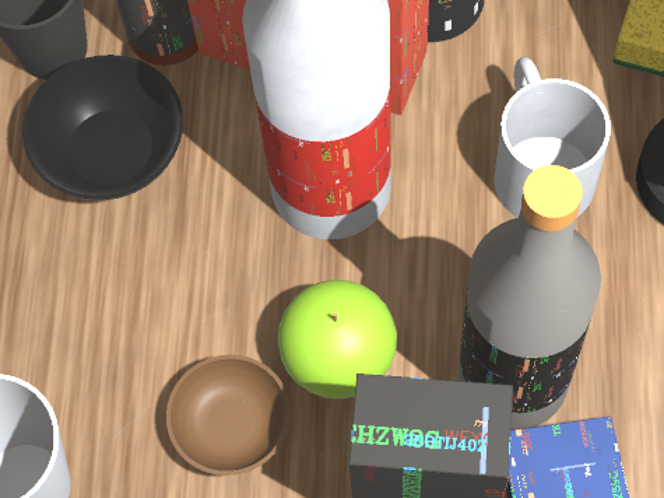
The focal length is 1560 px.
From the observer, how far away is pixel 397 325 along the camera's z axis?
110.1cm

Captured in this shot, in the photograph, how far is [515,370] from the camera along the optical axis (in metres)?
0.954

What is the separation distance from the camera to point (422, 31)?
1.139 m

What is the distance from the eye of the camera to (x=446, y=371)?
1.087m

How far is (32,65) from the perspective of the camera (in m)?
1.165

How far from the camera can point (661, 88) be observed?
116.7 centimetres

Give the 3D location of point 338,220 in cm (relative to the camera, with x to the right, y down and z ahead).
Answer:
(0.5, -2.0, 109.9)

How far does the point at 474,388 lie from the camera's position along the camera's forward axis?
92.0cm

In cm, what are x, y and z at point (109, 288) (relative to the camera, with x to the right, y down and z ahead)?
(-16.0, 2.9, 112.1)

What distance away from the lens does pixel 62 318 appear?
1.113m

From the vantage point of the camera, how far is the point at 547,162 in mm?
1142

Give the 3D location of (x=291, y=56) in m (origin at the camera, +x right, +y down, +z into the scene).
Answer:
(-0.024, -0.112, 0.908)
